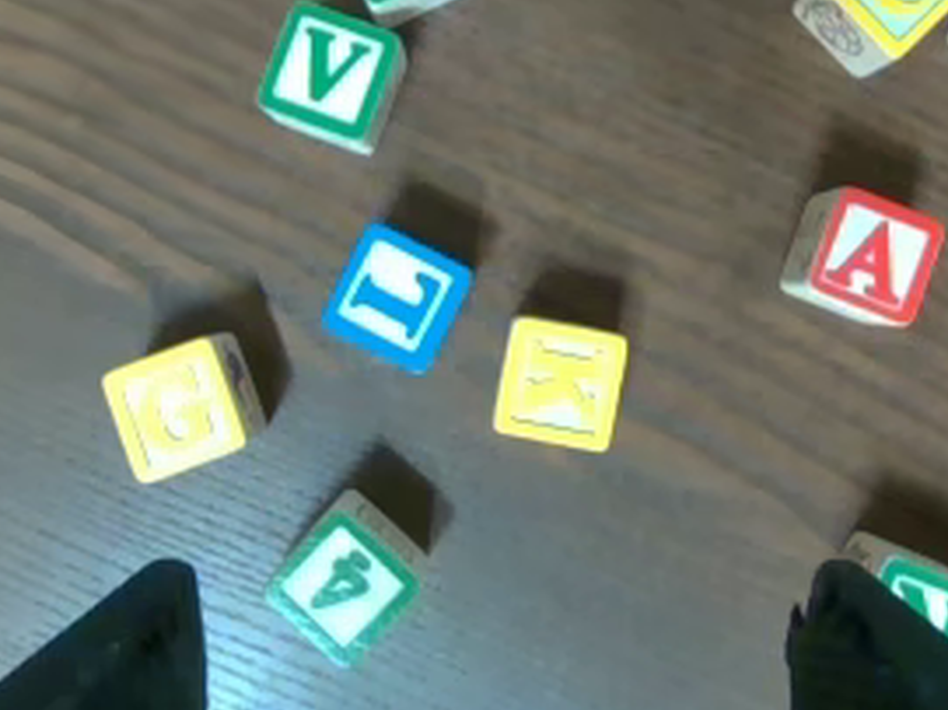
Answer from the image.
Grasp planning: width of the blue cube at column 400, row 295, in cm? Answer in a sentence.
A gripper closing on the blue cube at column 400, row 295 needs an opening of about 3.2 cm.
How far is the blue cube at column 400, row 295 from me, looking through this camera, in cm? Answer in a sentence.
The distance from the camera to the blue cube at column 400, row 295 is 29.3 cm.
